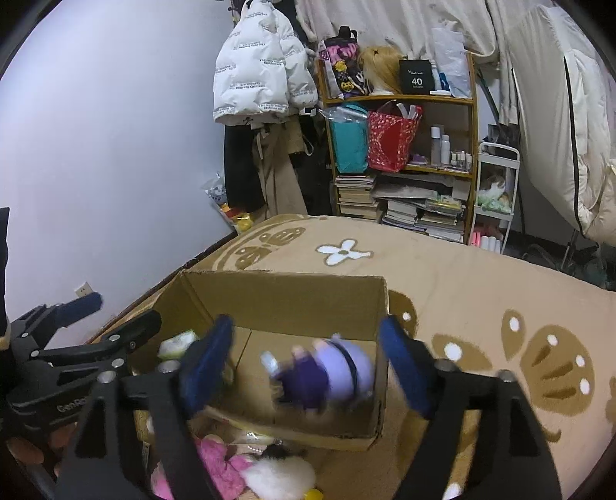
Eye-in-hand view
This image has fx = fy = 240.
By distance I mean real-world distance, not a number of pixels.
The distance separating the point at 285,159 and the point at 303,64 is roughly 48.8 centimeters.
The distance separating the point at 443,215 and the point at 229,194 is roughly 106.0 centimeters.
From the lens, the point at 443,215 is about 99.0 centimeters away.
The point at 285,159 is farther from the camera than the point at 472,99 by 49.4 centimeters.
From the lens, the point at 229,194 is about 113.3 centimeters away.
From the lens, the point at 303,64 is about 76.3 centimeters away.
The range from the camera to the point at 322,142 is 117.9 centimeters.
